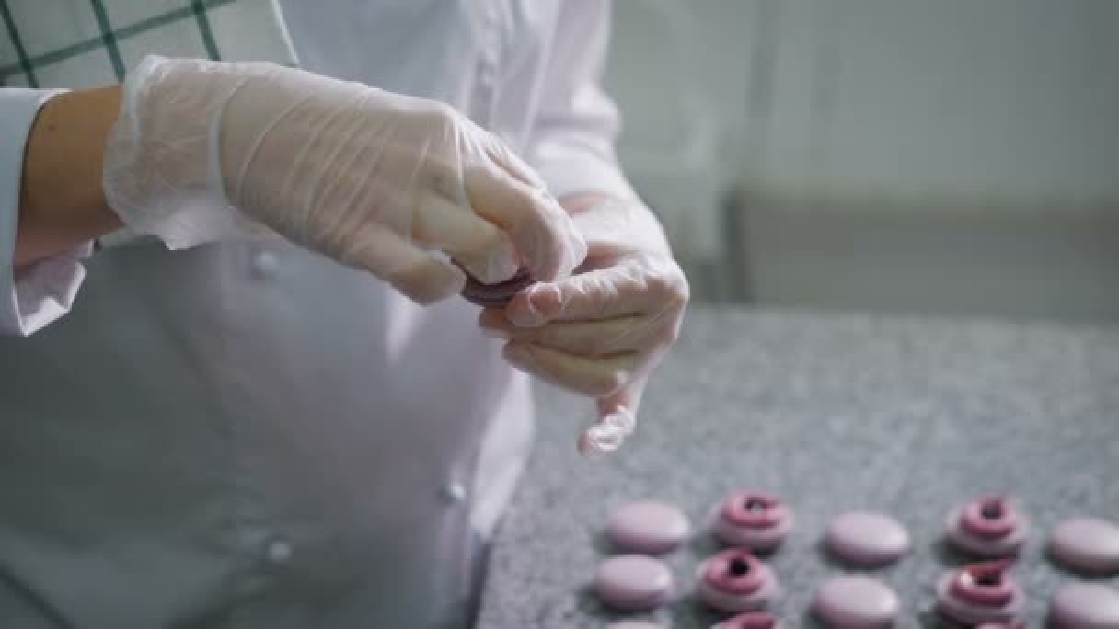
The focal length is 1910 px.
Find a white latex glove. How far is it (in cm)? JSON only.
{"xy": [328, 175], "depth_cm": 71.7}
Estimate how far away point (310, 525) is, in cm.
91.1
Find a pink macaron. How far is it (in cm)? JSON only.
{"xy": [987, 528], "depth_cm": 92.2}
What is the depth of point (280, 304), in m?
0.878
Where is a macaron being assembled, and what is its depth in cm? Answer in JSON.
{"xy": [737, 582], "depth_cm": 88.0}
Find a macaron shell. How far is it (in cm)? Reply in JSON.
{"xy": [985, 543], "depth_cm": 92.3}
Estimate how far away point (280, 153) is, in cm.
71.7
